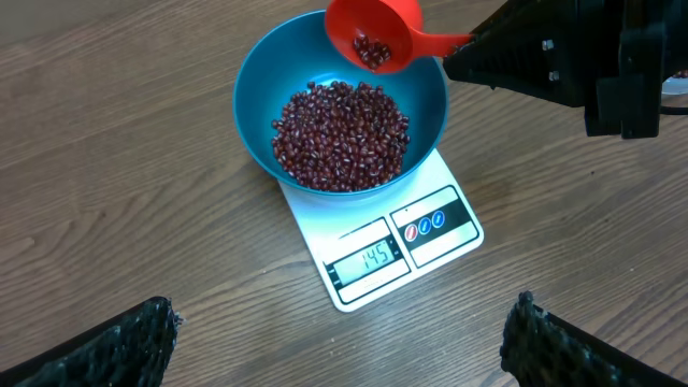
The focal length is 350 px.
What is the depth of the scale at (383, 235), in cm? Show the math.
True span ~ 15.2 cm
Edges: (310, 250), (453, 178)
Span in the image = sqrt((453 - 310)**2 + (250 - 178)**2) = 160 px
Depth = focal length * true span / span in the image = 350 * 15.2 / 160 = 33.2 cm
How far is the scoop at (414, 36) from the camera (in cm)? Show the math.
True span ~ 9.5 cm
Edges: (329, 36), (472, 36)
Span in the image = 472 - 329 = 143 px
Depth = focal length * true span / span in the image = 350 * 9.5 / 143 = 23.3 cm
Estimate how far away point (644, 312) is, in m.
0.315
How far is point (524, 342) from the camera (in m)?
0.089
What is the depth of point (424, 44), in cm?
21.7
